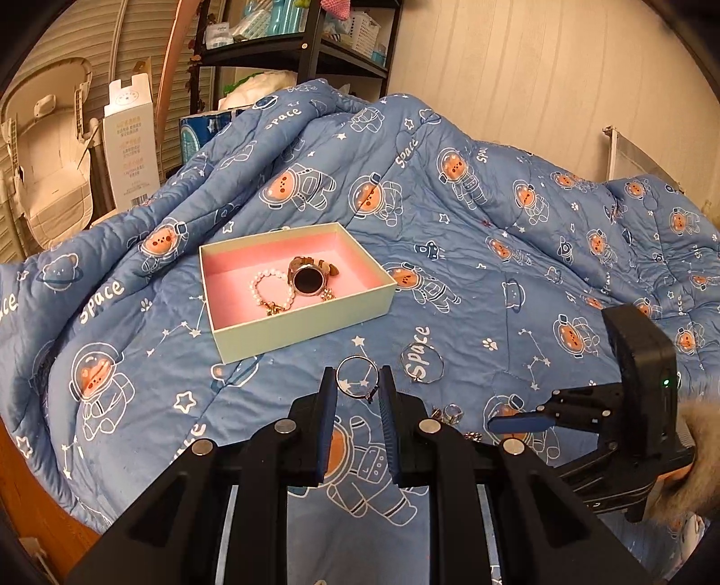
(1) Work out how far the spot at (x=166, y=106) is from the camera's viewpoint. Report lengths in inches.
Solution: approx. 19.0 in
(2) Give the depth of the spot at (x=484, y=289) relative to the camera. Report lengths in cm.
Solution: approx. 40.3 cm
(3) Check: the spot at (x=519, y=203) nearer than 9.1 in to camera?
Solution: no
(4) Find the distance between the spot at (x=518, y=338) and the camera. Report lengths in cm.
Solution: approx. 34.0 cm
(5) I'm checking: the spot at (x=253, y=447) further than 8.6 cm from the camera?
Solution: no
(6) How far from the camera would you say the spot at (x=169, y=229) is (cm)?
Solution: approx. 29.9 cm
